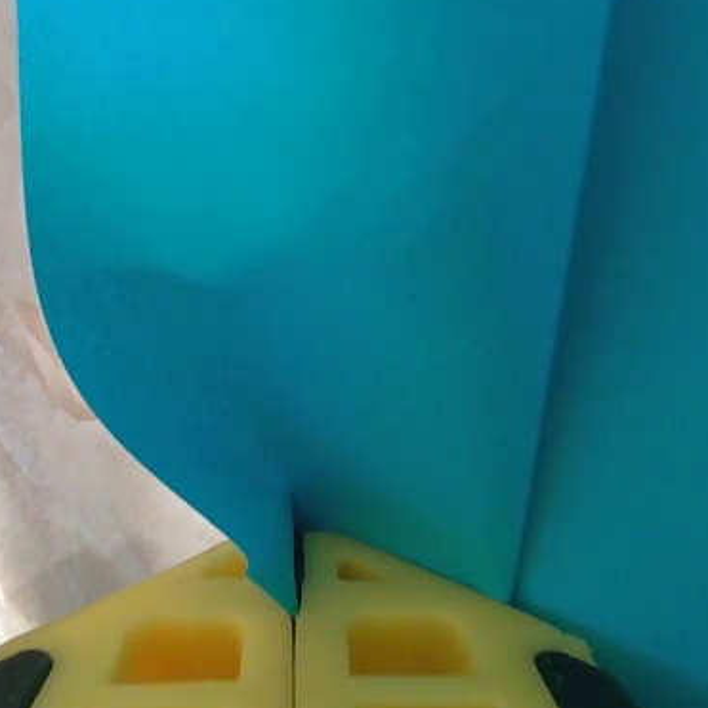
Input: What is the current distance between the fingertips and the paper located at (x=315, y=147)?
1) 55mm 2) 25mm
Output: 1
